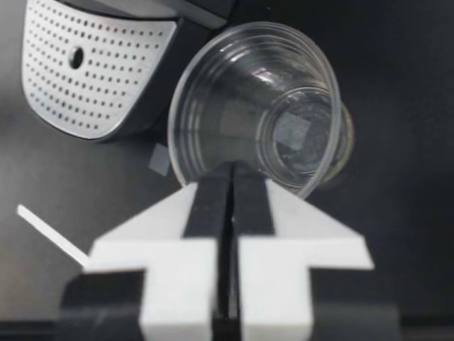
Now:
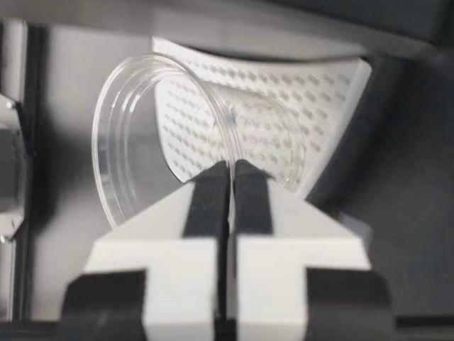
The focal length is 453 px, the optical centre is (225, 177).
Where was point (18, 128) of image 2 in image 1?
out of view
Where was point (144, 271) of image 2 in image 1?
on the gripper
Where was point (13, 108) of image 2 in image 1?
out of view
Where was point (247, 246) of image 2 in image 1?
on the gripper
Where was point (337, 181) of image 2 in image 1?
[151, 111]
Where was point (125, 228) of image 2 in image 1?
on the gripper
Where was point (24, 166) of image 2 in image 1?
out of view
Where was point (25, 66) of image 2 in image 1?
out of view
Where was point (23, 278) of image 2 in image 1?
out of view
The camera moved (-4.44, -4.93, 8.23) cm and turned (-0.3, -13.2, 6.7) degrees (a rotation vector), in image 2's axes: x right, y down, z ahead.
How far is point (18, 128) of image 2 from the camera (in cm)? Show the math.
Match in image 1: out of view, so can't triangulate
Depth: about 59.6 cm
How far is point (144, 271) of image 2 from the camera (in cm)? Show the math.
Match in image 1: it moves with the camera, so can't triangulate
Depth: about 6.4 cm
